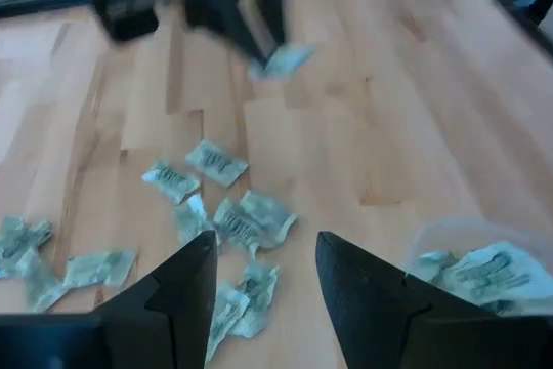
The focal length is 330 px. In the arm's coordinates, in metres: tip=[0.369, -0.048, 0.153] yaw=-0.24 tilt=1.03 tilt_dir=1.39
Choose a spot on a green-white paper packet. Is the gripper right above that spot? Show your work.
Green-white paper packet: pixel (176, 183)
Spot straight below the gripper: (275, 350)
Error right in the picture ≈ -0.079 m
Error up in the picture ≈ 0.138 m
Picture right, in the arm's axes = (cos(yaw), sin(yaw)) = (cos(-0.24), sin(-0.24)) = (0.971, -0.238)
Picture up, in the arm's axes = (-sin(yaw), cos(yaw)) = (0.238, 0.971)
Move = error right × picture right + error up × picture up = -0.079 × (0.971, -0.238) + 0.138 × (0.238, 0.971) = (-0.044, 0.153) m
New position = tip + move = (0.369, -0.048) + (-0.044, 0.153) = (0.325, 0.105) m
Length of the move = √((-0.044)² + 0.153²) = 0.159 m
Lined up (within 0.02 m)? 0.159 ≥ 0.02, so no
